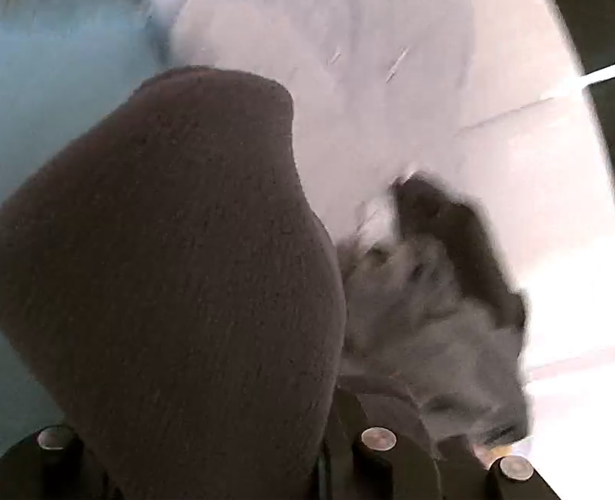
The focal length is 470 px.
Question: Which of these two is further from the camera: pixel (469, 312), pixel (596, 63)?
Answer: Pixel (596, 63)

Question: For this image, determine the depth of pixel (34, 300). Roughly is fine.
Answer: Roughly 63 mm

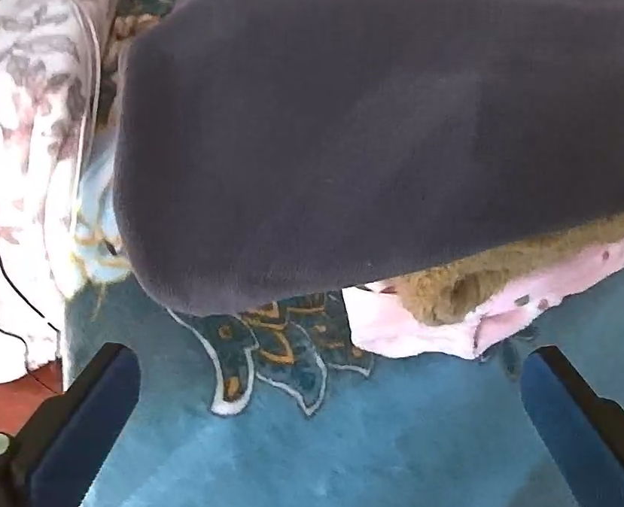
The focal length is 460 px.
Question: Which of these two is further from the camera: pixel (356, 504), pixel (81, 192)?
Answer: Pixel (81, 192)

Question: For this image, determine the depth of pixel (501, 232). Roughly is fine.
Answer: Roughly 179 mm

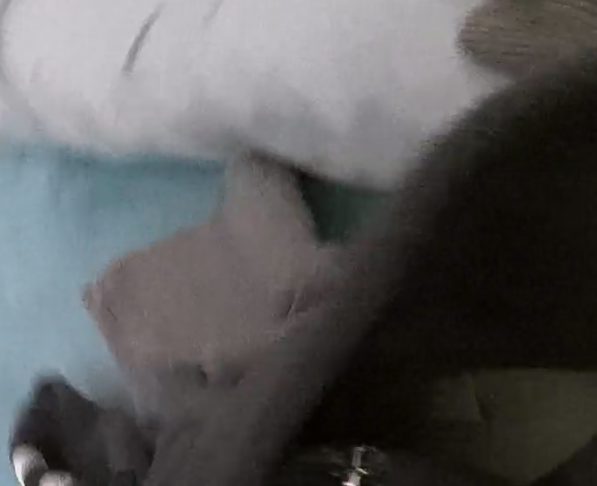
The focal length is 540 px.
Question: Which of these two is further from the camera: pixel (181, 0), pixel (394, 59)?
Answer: Pixel (181, 0)

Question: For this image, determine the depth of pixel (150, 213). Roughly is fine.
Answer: Roughly 220 mm

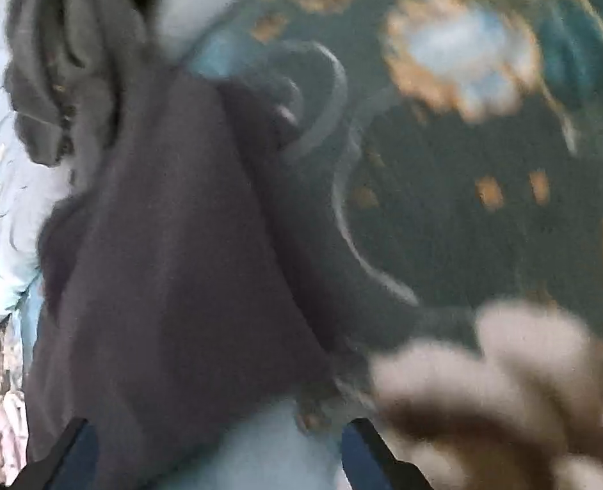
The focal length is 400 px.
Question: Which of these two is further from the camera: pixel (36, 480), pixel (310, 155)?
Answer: Pixel (310, 155)

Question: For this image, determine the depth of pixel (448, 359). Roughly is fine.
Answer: Roughly 143 mm

